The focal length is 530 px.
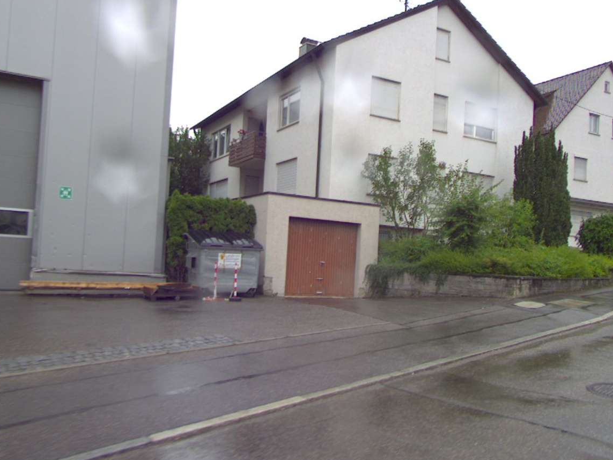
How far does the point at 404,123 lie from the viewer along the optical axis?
2004 centimetres

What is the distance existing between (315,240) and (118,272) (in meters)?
5.53

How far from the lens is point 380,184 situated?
17418 millimetres

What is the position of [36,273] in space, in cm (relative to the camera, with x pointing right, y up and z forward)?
(-641, -99, 1215)

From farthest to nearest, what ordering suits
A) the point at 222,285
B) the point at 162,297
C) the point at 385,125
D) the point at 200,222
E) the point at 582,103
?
the point at 582,103 → the point at 385,125 → the point at 200,222 → the point at 222,285 → the point at 162,297

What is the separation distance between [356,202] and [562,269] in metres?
5.72

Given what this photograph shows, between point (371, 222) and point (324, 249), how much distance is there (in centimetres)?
173

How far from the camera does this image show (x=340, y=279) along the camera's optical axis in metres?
15.7

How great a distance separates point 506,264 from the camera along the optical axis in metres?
13.6

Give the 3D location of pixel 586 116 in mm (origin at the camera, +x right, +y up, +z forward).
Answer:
(16316, 6353, 32771)

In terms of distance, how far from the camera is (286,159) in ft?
70.2

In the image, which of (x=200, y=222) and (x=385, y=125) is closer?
(x=200, y=222)

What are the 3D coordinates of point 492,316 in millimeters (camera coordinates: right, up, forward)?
(3516, -1596, 10505)

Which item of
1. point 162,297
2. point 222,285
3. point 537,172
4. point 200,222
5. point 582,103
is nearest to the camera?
point 162,297

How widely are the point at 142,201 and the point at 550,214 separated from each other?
14975 millimetres

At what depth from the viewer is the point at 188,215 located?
1386 cm

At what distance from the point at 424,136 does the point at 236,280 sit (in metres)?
11.1

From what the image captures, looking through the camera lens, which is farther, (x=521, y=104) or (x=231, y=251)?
(x=521, y=104)

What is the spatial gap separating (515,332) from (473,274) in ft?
15.4

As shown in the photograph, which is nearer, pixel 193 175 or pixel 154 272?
pixel 154 272

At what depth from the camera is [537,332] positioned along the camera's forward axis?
9.13m

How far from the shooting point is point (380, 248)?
17.2 metres

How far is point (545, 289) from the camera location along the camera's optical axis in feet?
46.0
